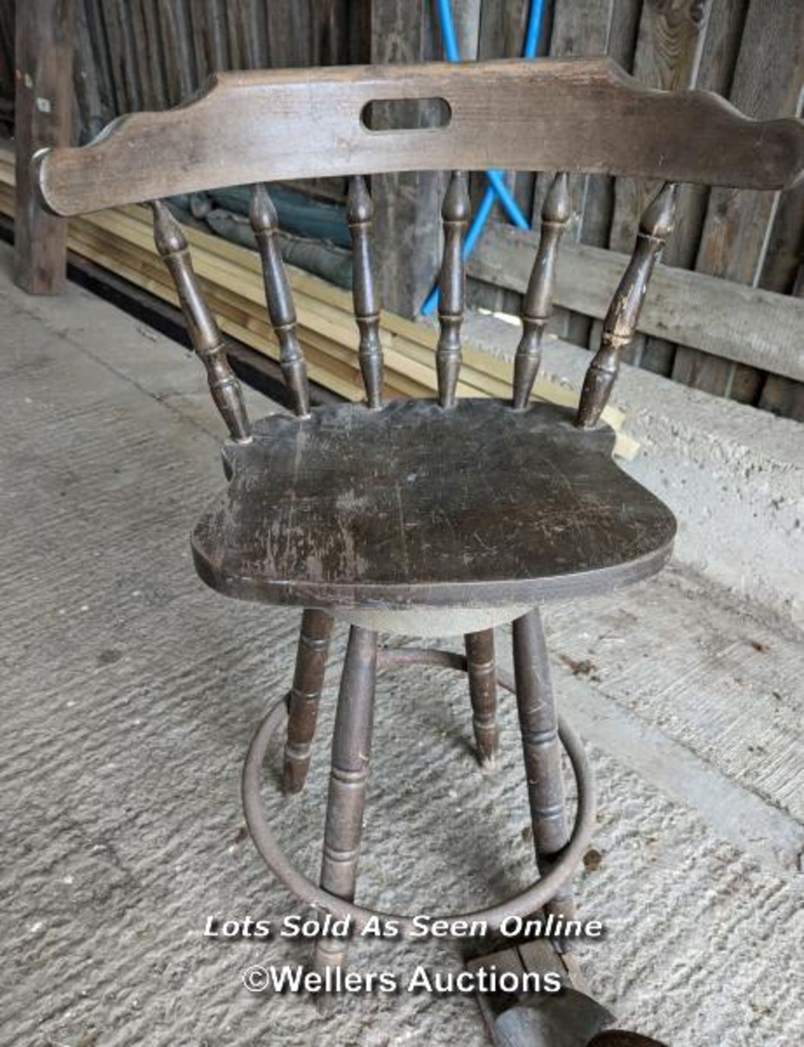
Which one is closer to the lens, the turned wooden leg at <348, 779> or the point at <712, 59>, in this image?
The turned wooden leg at <348, 779>.

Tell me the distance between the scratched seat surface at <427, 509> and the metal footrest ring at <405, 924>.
0.5 meters.

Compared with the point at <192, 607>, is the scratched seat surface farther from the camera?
No.

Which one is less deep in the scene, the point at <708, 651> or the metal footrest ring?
The metal footrest ring.

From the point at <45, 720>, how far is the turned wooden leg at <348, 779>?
0.6 meters.

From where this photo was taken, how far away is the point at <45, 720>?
1.9 meters.

